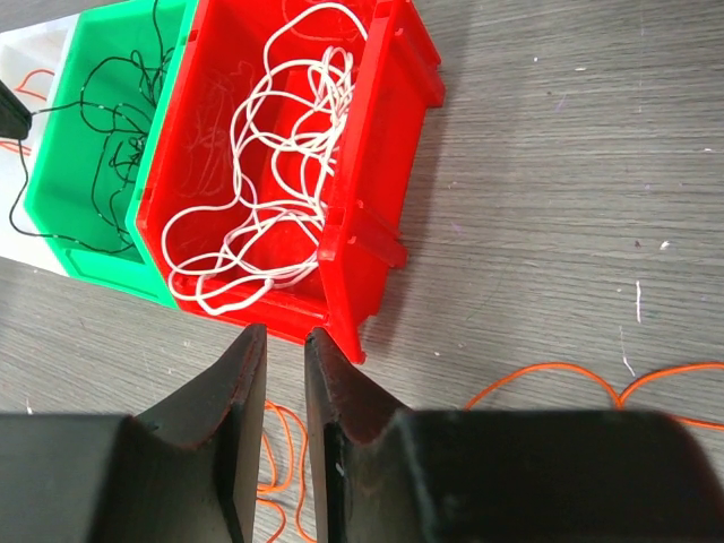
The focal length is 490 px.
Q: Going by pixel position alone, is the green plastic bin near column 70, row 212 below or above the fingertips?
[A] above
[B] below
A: A
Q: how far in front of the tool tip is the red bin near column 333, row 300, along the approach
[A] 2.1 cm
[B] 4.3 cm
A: B
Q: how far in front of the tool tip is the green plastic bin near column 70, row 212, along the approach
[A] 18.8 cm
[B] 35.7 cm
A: A
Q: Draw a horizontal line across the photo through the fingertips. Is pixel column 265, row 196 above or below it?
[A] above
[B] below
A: A
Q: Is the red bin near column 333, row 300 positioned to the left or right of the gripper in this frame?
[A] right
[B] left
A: A
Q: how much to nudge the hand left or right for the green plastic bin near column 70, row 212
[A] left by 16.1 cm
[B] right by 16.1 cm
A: A
